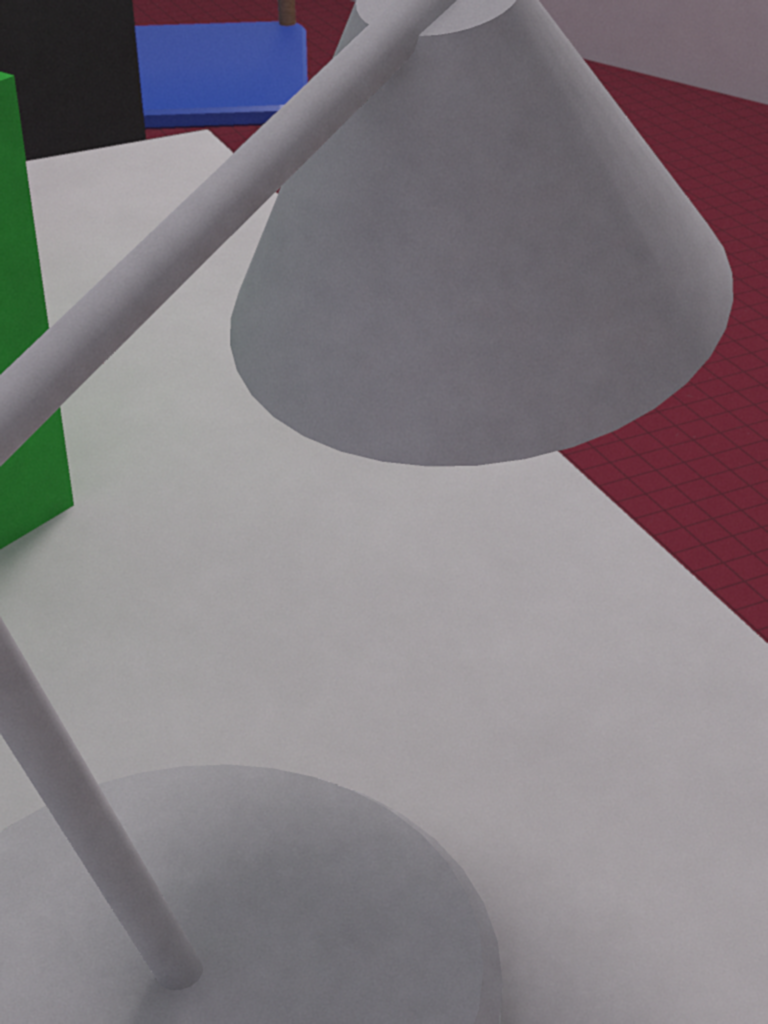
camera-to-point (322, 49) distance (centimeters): 414.1
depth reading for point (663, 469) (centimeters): 247.0
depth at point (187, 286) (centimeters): 81.8
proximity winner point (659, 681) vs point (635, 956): point (635, 956)
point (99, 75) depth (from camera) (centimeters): 113.1
